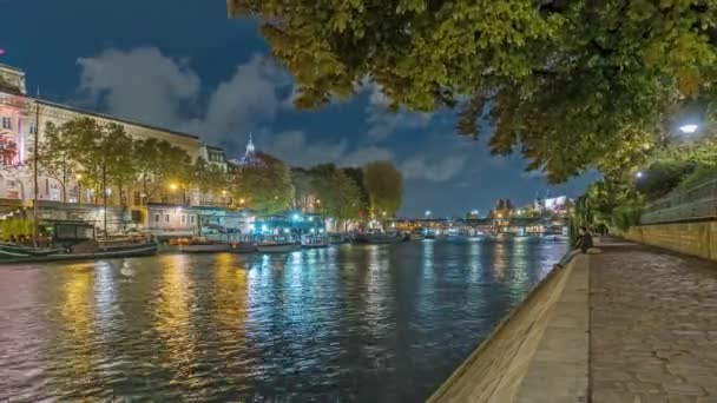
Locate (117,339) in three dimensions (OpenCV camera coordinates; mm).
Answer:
(-6417, 3687, 15641)

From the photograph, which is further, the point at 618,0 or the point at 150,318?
the point at 150,318

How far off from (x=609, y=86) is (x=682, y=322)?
3.93 metres

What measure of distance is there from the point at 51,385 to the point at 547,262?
43.9 metres

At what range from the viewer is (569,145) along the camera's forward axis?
11.9 metres

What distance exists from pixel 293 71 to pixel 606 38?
4.68 m

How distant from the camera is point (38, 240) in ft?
188

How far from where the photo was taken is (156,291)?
89.4 feet

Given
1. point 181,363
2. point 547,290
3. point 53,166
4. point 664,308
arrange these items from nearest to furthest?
point 664,308 < point 181,363 < point 547,290 < point 53,166

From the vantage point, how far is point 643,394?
4871mm

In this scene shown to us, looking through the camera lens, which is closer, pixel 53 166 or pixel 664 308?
pixel 664 308

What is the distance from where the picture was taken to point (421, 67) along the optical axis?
724 cm

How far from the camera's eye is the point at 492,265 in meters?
46.0

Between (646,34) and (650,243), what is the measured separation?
33374 millimetres

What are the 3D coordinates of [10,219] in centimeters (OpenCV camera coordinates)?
(-3655, 192, 6166)

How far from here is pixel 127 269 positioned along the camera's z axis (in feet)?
139

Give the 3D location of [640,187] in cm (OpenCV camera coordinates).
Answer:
(2234, -107, 4650)

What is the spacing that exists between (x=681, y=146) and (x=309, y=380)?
18810mm

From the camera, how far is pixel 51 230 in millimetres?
62812

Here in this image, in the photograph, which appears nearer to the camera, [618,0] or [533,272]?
[618,0]

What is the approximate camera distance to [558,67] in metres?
10.6

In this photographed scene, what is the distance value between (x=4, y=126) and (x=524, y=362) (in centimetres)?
7823

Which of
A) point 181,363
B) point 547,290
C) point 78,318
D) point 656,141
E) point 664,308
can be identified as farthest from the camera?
point 656,141
